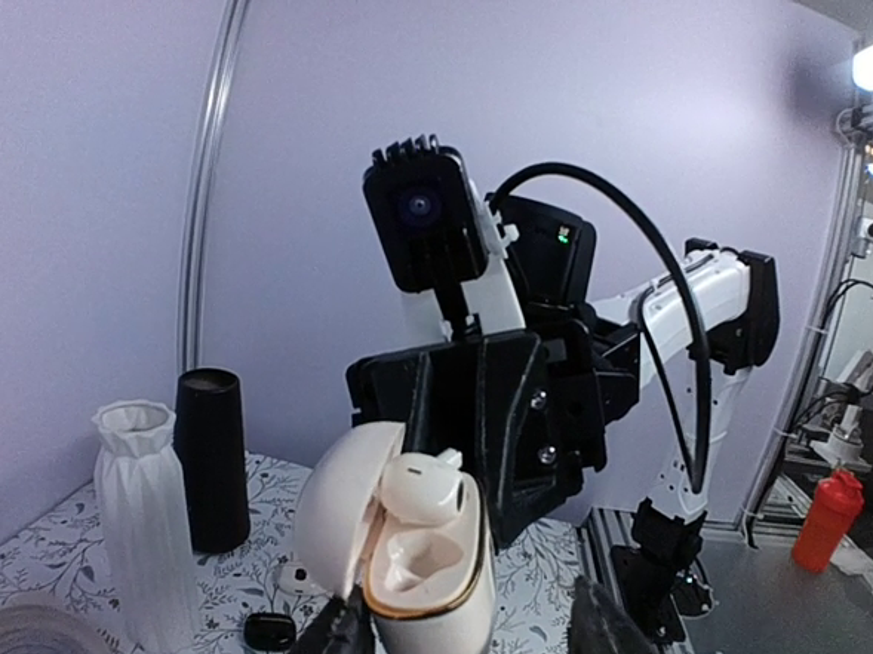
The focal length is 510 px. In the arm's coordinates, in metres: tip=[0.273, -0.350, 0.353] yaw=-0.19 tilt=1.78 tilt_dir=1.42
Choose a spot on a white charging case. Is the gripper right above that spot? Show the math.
White charging case: pixel (430, 593)
Where the gripper would land: (471, 605)
Offset right in the image: about -0.009 m
Offset up in the image: about -0.011 m (measured in the arm's xy plane; from this camera angle, the point appears above the landing spot)
Image right, in the arm's axes = (cos(yaw), sin(yaw)) = (cos(-0.19), sin(-0.19)) = (0.982, -0.189)
Image up, in the arm's axes = (-sin(yaw), cos(yaw)) = (0.189, 0.982)
Move = offset right * image right + offset up * image up = -0.009 * (0.982, -0.189) + (-0.011) * (0.189, 0.982) = (-0.011, -0.009) m
Goal = tip + move = (0.273, -0.350) + (-0.011, -0.009) = (0.262, -0.359) m
Distance to move = sqrt((-0.011)^2 + (-0.009)^2) = 0.014 m
Lined up (within 0.02 m)? 0.014 < 0.02, so yes
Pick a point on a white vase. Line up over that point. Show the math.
White vase: pixel (140, 478)
Where the gripper would land: (471, 605)
Offset right in the image: about -0.233 m
Offset up in the image: about 0.211 m
Image right, in the arm's axes = (cos(yaw), sin(yaw)) = (cos(-0.19), sin(-0.19)) = (0.982, -0.189)
Image up, in the arm's axes = (-sin(yaw), cos(yaw)) = (0.189, 0.982)
Move = offset right * image right + offset up * image up = -0.233 * (0.982, -0.189) + 0.211 * (0.189, 0.982) = (-0.189, 0.251) m
Goal = tip + move = (0.273, -0.350) + (-0.189, 0.251) = (0.084, -0.099) m
Distance to move = sqrt((-0.189)^2 + 0.251^2) = 0.314 m
Lined up already (within 0.02 m)? 0.314 >= 0.02, so no
